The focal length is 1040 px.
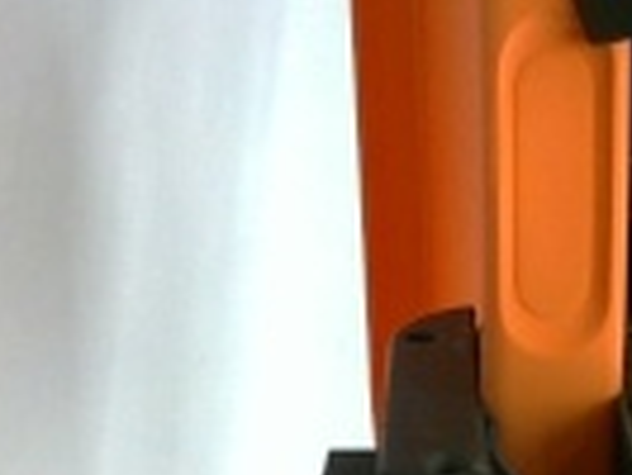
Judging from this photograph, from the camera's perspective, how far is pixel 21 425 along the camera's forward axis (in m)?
0.185

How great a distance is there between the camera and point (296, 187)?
12.32 inches

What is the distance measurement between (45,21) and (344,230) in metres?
0.167

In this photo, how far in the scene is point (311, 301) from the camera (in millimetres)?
321

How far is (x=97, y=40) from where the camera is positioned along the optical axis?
8.44 inches

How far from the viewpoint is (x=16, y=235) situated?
188 millimetres

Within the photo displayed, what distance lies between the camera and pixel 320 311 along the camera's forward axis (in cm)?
32.7

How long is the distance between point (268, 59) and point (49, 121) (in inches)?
4.23

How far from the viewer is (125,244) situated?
220mm

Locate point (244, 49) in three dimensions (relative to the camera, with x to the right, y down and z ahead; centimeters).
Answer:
(-1.8, -4.8, 28.0)

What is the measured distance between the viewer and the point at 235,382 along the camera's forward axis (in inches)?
10.54

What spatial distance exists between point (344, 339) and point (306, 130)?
0.240 ft

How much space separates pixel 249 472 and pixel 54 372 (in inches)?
3.60

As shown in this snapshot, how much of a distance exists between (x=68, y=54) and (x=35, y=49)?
1.0cm

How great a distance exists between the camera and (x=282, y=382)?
0.297 m

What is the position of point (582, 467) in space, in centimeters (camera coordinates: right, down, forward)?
(2.0, 1.7, 7.3)

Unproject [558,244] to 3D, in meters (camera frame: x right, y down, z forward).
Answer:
(0.016, 0.001, 0.069)
